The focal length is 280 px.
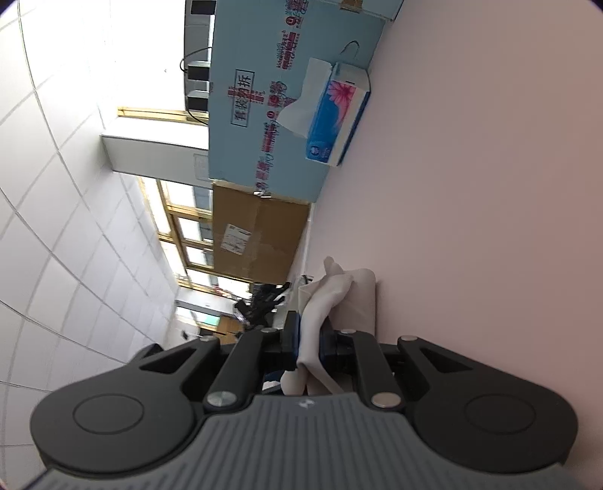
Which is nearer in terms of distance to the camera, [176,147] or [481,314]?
[481,314]

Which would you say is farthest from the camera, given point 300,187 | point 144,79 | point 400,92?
point 144,79

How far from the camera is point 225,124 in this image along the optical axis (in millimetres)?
527

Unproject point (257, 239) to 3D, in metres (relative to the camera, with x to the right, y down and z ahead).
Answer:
(-0.147, -0.034, 0.868)

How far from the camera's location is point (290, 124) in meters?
0.462

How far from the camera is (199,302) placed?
5.156 meters

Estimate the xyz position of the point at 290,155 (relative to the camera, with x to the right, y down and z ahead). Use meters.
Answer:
(-0.029, -0.202, 0.575)

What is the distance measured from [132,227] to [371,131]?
3.623 metres

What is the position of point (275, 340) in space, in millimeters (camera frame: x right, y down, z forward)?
(-10, 32, 98)

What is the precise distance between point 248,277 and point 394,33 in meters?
0.912

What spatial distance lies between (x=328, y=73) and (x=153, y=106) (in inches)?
109.82

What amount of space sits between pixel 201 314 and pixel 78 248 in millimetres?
3464

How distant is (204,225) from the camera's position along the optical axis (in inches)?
151.64

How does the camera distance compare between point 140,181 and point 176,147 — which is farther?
point 140,181

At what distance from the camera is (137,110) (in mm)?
2254

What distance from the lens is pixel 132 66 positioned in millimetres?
2039

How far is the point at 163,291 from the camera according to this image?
4448mm

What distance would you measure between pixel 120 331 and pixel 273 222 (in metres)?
3.442

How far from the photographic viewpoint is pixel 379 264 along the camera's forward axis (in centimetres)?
20.8

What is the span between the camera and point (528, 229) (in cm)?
7.3

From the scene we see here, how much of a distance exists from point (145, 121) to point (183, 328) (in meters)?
4.127

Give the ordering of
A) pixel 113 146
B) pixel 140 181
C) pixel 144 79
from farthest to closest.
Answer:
pixel 140 181, pixel 144 79, pixel 113 146

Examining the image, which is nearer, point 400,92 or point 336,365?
point 336,365
